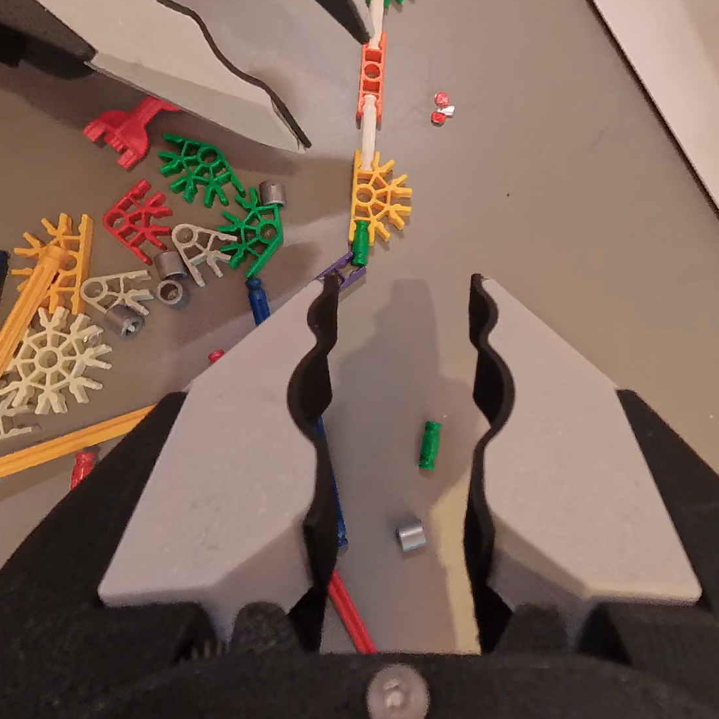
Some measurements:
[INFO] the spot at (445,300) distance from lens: 20.8 cm
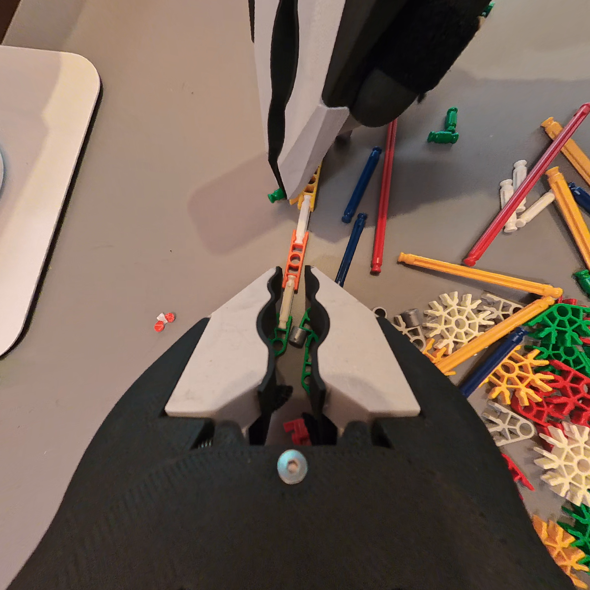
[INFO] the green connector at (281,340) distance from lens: 14.7 cm
